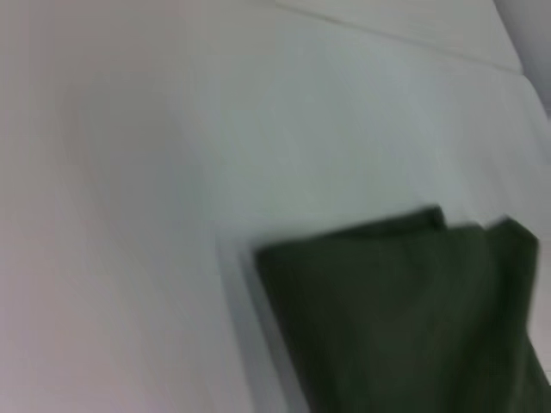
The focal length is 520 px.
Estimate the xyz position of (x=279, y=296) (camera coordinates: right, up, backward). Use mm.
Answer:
(6, -53, -318)

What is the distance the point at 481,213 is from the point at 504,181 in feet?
0.314

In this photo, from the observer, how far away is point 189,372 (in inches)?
10.58

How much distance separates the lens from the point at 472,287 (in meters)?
0.442

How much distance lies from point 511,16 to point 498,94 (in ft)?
0.734

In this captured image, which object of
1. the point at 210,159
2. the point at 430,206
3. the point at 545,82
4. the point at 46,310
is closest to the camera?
the point at 46,310

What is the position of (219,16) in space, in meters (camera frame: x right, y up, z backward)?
(-0.037, 0.146, -0.398)

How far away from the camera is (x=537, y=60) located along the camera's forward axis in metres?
0.824

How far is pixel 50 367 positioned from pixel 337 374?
16.2 centimetres

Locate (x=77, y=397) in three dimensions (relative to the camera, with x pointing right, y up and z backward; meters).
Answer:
(-0.084, -0.082, -0.231)

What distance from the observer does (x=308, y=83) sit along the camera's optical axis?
43.7 cm

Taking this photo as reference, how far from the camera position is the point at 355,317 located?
0.336m

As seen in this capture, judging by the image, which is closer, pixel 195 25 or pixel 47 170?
pixel 47 170

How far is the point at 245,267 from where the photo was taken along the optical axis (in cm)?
31.8

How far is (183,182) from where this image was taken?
1.031 feet

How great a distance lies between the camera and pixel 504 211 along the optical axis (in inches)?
22.80

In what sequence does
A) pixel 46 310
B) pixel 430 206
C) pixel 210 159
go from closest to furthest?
pixel 46 310 < pixel 210 159 < pixel 430 206

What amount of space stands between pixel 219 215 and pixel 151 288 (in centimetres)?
6.8

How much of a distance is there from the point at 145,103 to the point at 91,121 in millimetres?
40

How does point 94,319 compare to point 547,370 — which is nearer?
point 94,319

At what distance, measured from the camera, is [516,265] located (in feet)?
1.668

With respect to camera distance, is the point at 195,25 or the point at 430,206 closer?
the point at 195,25

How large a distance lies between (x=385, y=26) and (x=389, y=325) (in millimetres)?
351
